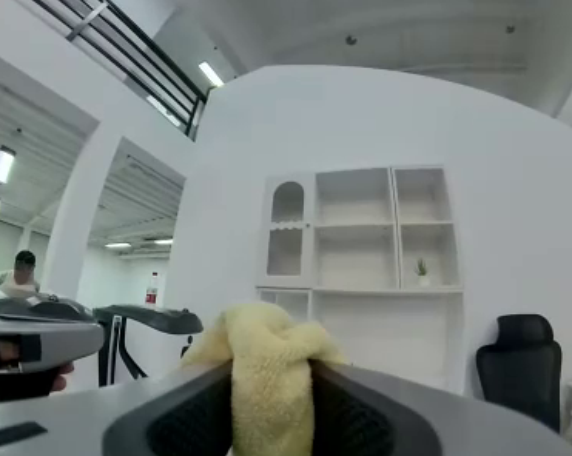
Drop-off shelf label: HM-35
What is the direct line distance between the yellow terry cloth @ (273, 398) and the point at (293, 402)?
Around 0.01 m, point to point.
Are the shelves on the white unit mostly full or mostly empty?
The shelves are mostly empty.
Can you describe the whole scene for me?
A soft, pale yellow cloth hangs from a dark gripper in front of a light-coloured surface. Behind it is a tall white wall with a white shelving unit, and a black chair stands to the right. On the left, a person is partly visible near some grey and black equipment, with a railing high above.
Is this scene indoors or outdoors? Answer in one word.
Indoors
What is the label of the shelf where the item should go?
The item should go to the shelf labelled HM-35.
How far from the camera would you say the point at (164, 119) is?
The depth is 1.99 m.
